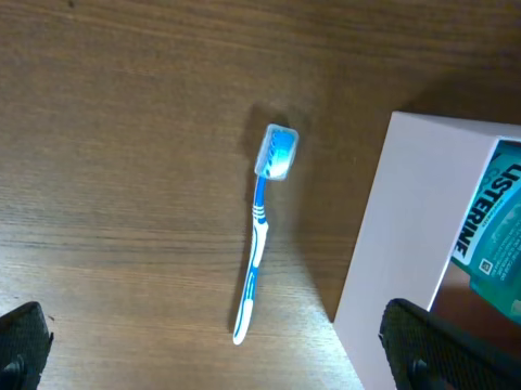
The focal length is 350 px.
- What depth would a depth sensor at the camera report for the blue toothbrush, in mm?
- 235mm
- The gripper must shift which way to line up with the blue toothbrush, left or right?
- Right
